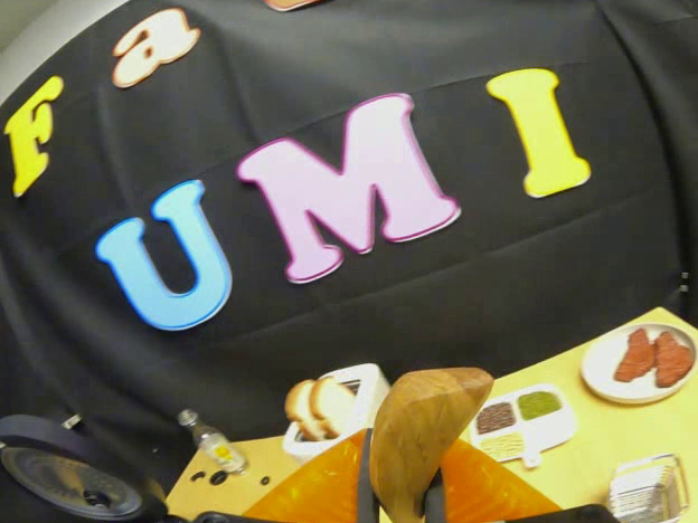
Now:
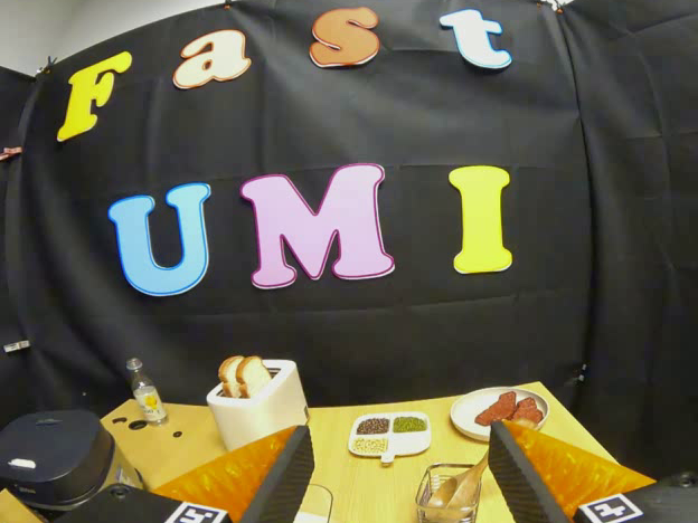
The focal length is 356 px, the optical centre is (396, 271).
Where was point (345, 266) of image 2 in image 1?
[397, 226]
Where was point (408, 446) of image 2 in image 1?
[551, 435]
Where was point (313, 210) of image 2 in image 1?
[337, 169]
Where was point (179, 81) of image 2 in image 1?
[121, 80]
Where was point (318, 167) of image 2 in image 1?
[325, 116]
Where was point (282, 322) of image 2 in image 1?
[342, 316]
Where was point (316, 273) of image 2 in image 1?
[364, 244]
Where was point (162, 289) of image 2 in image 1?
[190, 319]
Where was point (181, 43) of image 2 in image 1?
[110, 43]
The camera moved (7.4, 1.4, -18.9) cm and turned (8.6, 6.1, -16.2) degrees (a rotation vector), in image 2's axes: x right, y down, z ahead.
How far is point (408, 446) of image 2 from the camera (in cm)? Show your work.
In image 1: (551, 435)
Lens distortion: too large to triangulate
Estimated depth ≈ 59.3 cm
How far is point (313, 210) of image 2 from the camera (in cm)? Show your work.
In image 1: (337, 169)
Lens distortion: too large to triangulate
Estimated depth ≈ 85.9 cm
